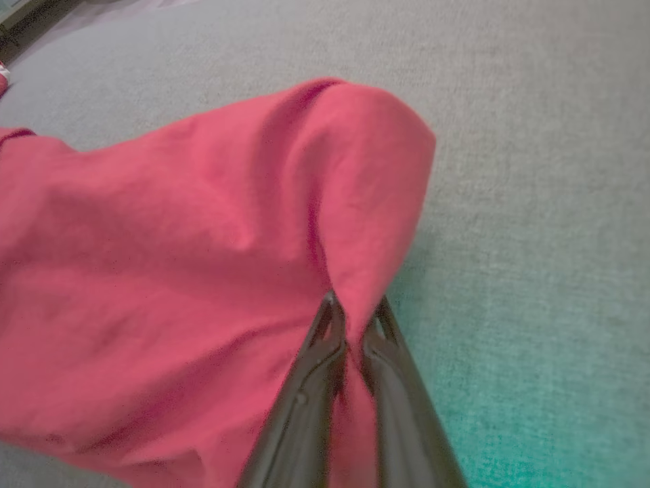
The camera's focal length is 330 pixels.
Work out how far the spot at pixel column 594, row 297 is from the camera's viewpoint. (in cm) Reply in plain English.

Roughly 10 cm.

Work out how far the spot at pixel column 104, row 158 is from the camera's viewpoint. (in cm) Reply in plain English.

Roughly 13 cm.

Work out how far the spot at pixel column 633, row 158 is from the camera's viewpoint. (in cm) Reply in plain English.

Roughly 12 cm.

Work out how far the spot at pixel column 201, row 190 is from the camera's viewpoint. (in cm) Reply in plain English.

Roughly 11 cm.

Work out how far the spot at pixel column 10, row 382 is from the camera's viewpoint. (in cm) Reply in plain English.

Roughly 11 cm.

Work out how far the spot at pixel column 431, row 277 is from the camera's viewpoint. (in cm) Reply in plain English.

Roughly 12 cm.

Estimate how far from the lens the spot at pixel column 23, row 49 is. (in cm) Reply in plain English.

Maybe 184 cm.

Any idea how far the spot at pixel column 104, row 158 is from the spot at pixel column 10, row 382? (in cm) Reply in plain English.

Looks like 8 cm.

